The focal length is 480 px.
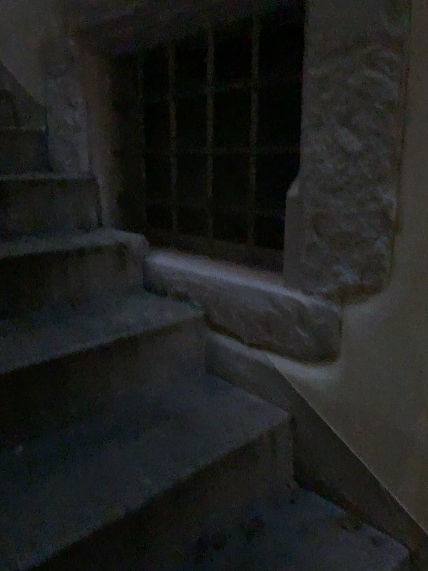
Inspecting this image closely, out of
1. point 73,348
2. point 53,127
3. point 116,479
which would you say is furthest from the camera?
point 53,127

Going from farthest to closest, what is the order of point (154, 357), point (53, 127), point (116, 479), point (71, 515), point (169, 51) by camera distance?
point (53, 127)
point (169, 51)
point (154, 357)
point (116, 479)
point (71, 515)

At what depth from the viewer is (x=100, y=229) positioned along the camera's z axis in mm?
1543

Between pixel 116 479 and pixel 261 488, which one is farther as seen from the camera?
pixel 261 488

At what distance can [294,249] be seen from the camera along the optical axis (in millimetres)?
1128

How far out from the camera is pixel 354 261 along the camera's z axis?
989 millimetres

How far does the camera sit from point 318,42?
3.17ft

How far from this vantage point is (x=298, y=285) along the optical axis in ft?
3.72

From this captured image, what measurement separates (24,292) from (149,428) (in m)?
0.54

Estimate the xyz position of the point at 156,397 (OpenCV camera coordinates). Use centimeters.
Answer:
(-15, 30, 122)

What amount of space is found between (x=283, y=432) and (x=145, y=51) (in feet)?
4.20

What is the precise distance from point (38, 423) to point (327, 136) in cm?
87

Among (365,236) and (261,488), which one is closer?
(365,236)

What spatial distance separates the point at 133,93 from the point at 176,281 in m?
0.75

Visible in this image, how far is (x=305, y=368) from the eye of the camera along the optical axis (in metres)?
1.13

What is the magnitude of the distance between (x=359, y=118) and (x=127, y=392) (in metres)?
0.83

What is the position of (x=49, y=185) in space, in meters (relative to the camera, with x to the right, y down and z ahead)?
(-0.56, -0.32, 1.65)

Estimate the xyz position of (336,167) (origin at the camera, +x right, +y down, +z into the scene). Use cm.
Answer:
(25, -23, 99)

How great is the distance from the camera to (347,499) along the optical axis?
1.08 meters

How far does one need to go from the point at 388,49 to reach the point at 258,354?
738 mm

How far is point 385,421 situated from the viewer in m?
0.98

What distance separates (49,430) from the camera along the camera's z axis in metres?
1.06

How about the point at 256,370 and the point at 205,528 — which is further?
the point at 256,370
